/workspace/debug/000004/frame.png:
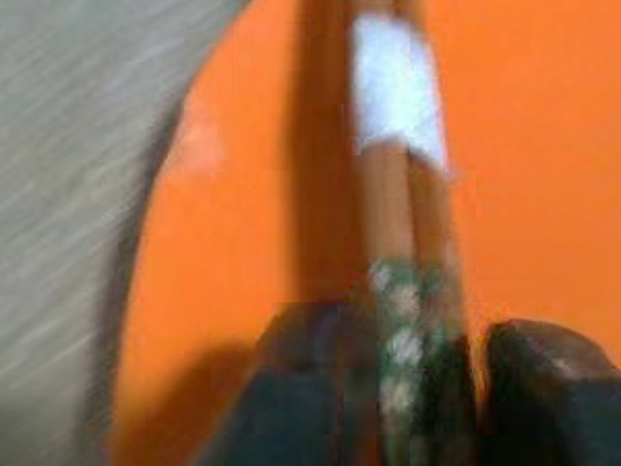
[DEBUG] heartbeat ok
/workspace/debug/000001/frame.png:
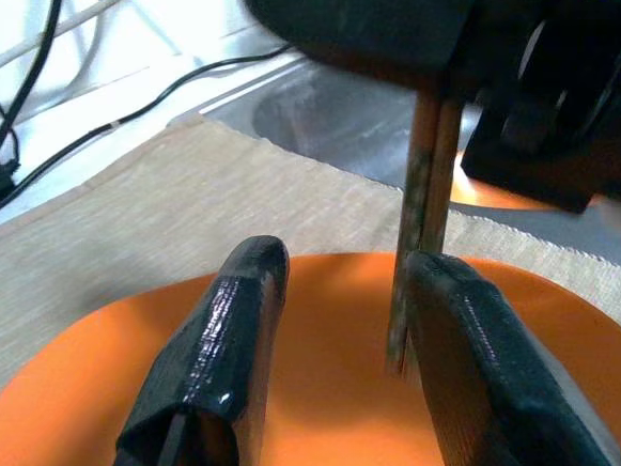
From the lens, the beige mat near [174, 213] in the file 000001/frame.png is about 302 millimeters away.
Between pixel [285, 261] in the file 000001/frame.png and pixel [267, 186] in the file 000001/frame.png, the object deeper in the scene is pixel [267, 186] in the file 000001/frame.png.
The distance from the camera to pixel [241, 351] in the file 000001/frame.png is 63 millimeters.
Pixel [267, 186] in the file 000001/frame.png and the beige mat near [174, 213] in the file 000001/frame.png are 68 millimeters apart.
